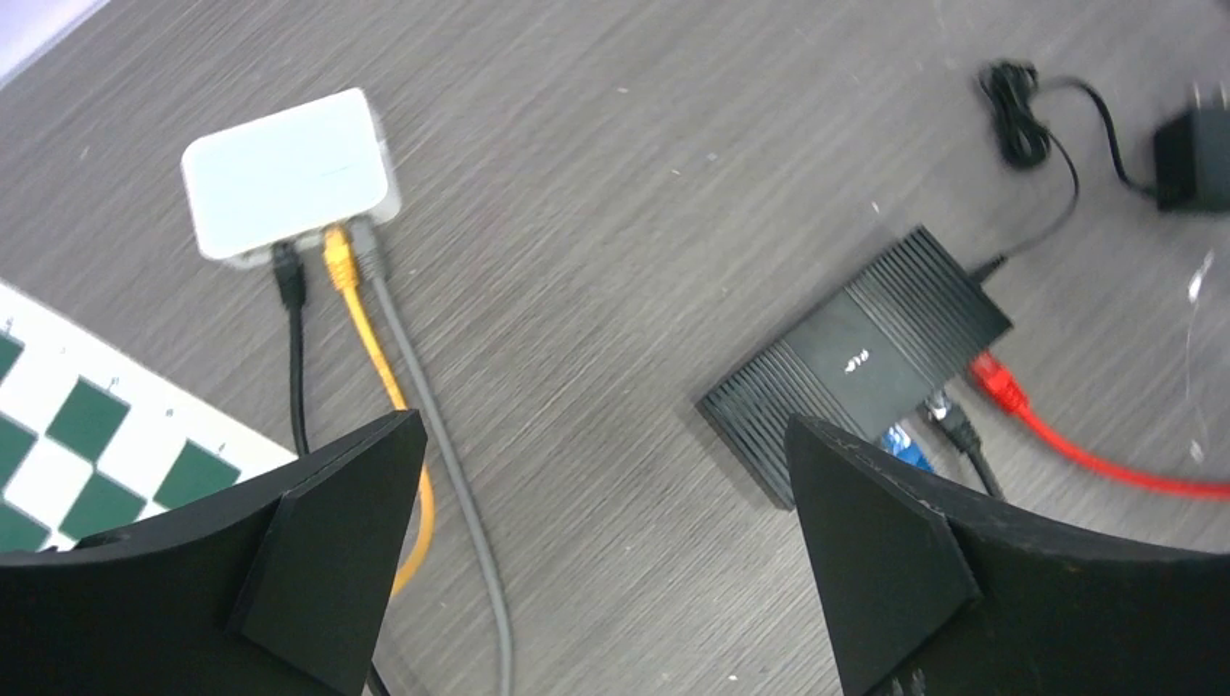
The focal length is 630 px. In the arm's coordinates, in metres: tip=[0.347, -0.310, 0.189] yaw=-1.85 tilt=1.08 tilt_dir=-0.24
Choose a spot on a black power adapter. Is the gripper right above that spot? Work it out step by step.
Black power adapter: at (1193, 138)
Going straight down, the gripper lands at: (632, 456)
Gap right in the picture ~ 0.277 m
Gap up in the picture ~ 0.152 m
Picture right, in the arm's axes = (cos(yaw), sin(yaw)) = (cos(-1.85), sin(-1.85)) = (-0.276, -0.961)
Picture up, in the arm's axes = (-sin(yaw), cos(yaw)) = (0.961, -0.276)
Move = gap right * picture right + gap up * picture up = 0.277 * (-0.276, -0.961) + 0.152 * (0.961, -0.276) = (0.070, -0.308) m
Goal = tip + move = (0.347, -0.310) + (0.070, -0.308) = (0.417, -0.618) m
Length of the move = sqrt(0.070**2 + (-0.308)**2) = 0.316 m
Lined up (within 0.02 m)? 0.316 >= 0.02, so no
